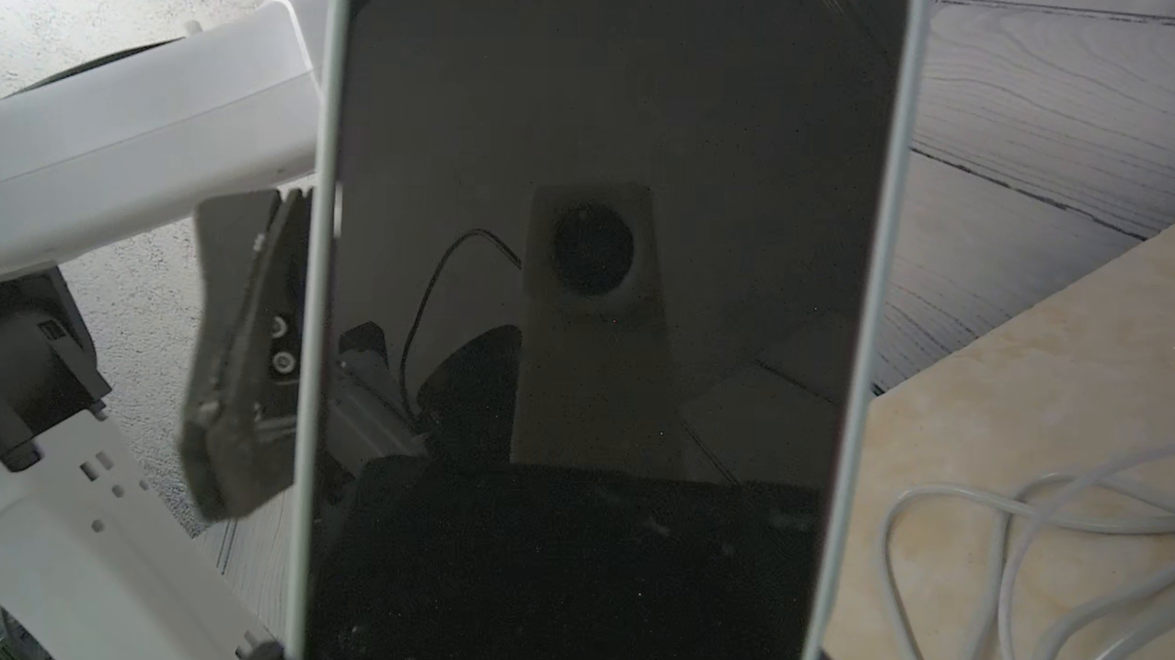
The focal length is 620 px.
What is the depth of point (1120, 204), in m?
0.49
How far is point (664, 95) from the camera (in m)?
0.07
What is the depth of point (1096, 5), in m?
0.47
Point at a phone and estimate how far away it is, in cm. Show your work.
Position in the image: (618, 91)
Opposite edges: (304, 323), (870, 374)
Apparent size = √((870 - 304)² + (374 - 323)²) = 568 px
Real size ≈ 6.7 cm
Depth = focal length · real size / apparent size = 620 · 6.7 / 568 = 7.3 cm
